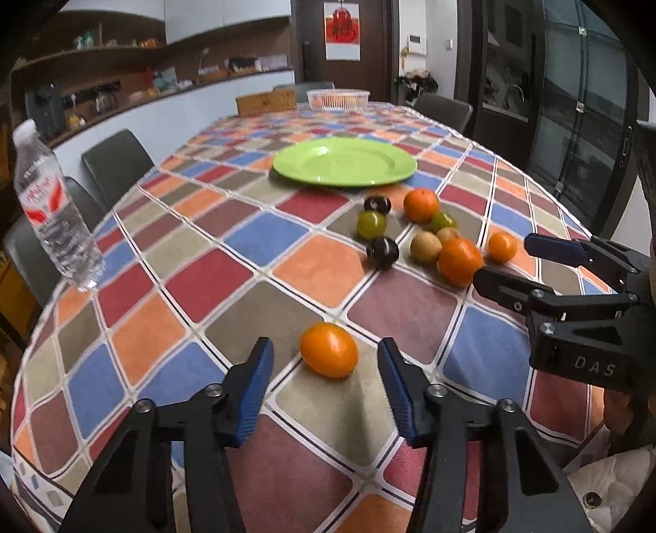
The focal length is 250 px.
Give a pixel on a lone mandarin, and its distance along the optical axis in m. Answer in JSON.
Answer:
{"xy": [329, 349], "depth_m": 0.132}

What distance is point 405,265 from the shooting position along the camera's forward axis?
209 millimetres

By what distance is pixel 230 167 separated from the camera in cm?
40.0

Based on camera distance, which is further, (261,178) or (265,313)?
(261,178)

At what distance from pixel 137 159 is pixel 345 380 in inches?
49.26

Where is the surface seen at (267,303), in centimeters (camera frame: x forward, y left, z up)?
(18.6, 4.3, -1.8)

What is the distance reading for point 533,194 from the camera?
0.34 metres

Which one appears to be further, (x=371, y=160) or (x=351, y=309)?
(x=371, y=160)

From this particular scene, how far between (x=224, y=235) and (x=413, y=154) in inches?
14.77

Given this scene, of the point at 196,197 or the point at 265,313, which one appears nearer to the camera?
the point at 265,313

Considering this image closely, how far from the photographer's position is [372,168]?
349 mm

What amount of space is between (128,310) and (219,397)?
0.18 m

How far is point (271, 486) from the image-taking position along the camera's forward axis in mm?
98

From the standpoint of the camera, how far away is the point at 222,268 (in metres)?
0.21

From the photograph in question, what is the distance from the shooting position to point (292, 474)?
0.10 metres

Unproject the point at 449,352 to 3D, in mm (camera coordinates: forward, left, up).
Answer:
(150, -83, -50)

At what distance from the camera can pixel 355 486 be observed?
0.10 meters

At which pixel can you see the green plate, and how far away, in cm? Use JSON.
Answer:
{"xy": [386, 177], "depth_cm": 29.9}

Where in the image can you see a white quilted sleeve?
(607,480)
